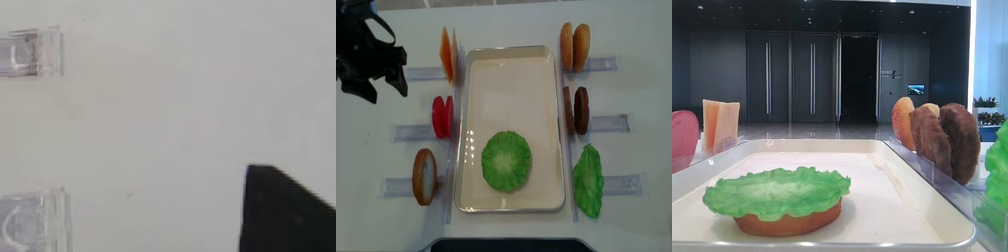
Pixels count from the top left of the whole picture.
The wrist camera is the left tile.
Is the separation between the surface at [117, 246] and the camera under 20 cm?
No.
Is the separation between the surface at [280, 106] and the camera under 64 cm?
Yes.
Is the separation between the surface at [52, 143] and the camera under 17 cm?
No.
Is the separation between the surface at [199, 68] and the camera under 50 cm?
Yes.
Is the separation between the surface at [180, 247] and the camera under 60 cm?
Yes.
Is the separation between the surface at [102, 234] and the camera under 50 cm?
Yes.
